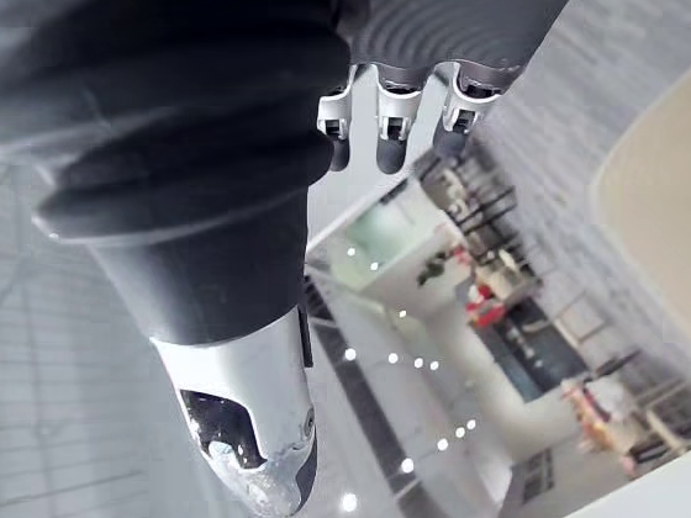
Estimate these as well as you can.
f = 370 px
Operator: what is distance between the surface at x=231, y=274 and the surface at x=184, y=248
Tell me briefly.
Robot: 0.9 cm or so.
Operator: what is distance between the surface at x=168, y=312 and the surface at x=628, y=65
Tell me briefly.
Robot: 165.6 cm or so.
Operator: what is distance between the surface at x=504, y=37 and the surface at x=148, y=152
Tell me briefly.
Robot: 7.5 cm or so.
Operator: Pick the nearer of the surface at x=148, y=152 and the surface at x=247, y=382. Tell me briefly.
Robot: Should be the surface at x=148, y=152.
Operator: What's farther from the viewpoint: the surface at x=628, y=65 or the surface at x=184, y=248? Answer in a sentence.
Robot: The surface at x=628, y=65 is further away.
